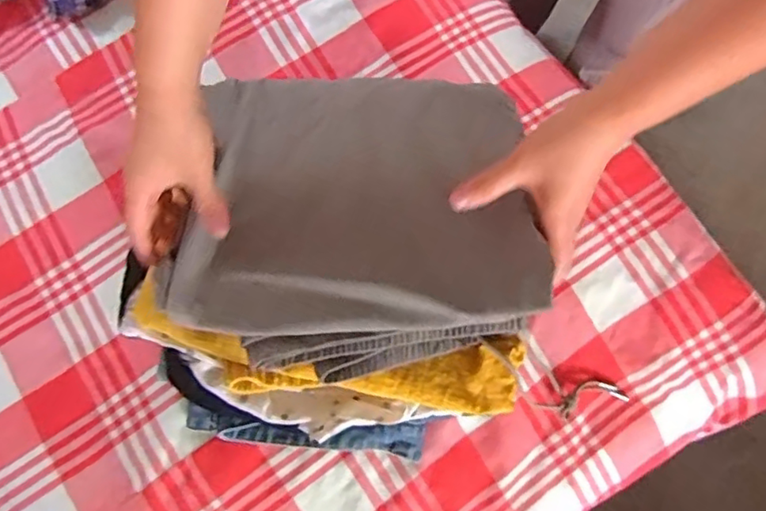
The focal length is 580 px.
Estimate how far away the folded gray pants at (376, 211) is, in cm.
47.6
